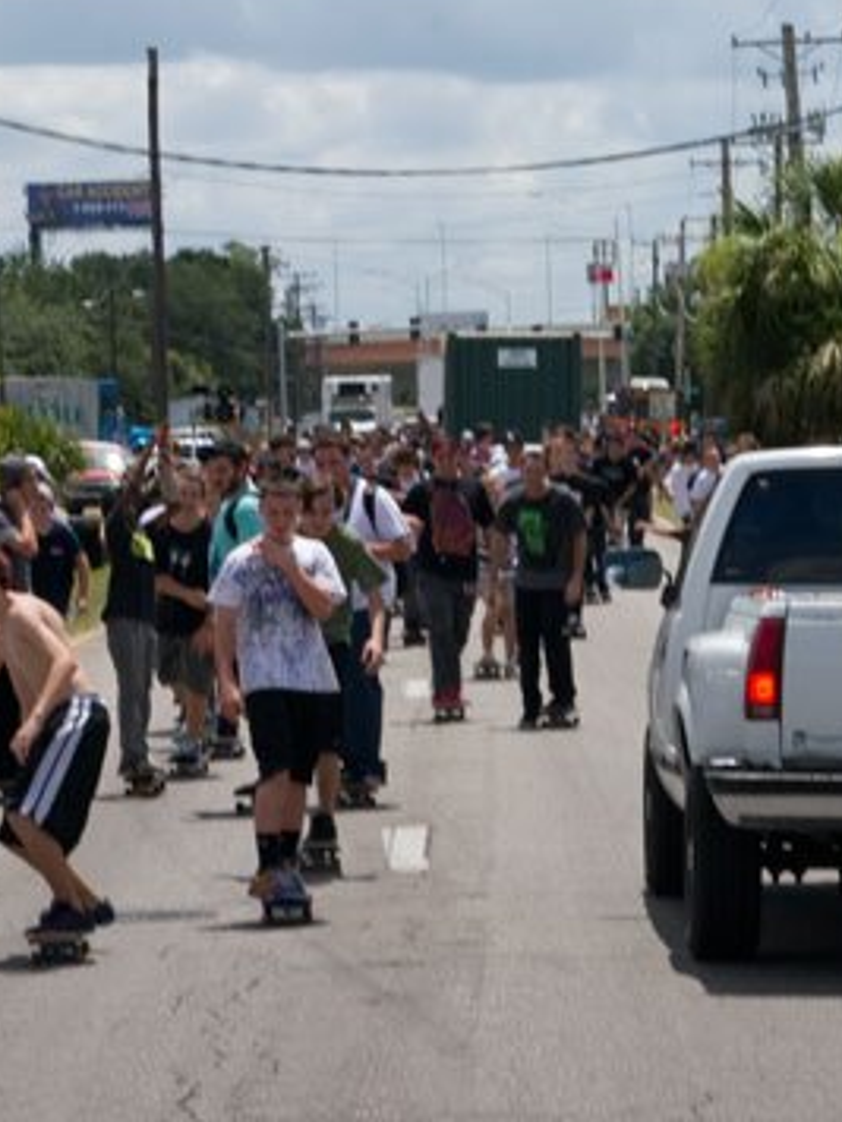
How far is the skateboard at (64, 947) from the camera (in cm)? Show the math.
Opposite edges: (29, 949), (91, 947)
Physical size ~ 22.0 cm
Size in pixels = sqrt((91 - 29)**2 + (949 - 947)**2) = 62 px
Focal length ~ 3820 px
Depth = focal length * physical size / size in pixels = 3820 * 22.0 / 62 = 1355.5 cm
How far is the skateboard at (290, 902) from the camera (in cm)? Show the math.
Opposite edges: (286, 872), (286, 926)
Physical size ~ 20.5 cm
Size in pixels = 926 - 872 = 54 px
Depth = focal length * physical size / size in pixels = 3820 * 20.5 / 54 = 1450.2 cm
